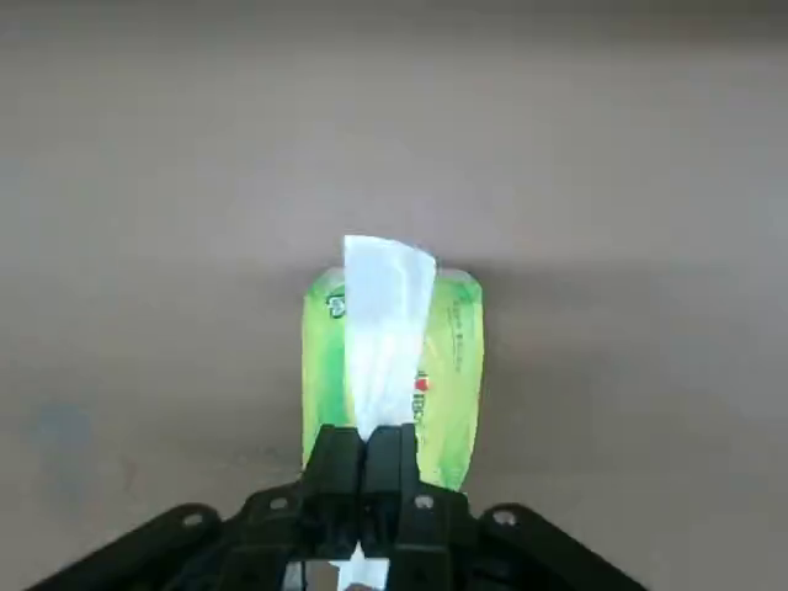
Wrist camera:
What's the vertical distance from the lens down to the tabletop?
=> 32.7 centimetres.
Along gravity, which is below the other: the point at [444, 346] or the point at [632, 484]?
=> The point at [632, 484].
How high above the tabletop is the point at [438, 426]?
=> 5.7 centimetres.
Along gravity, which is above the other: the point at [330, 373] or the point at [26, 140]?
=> The point at [330, 373].
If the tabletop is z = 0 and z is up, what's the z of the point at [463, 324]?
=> 4.9 centimetres.
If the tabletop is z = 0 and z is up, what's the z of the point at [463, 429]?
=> 4.7 centimetres.
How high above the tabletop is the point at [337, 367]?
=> 5.6 centimetres.
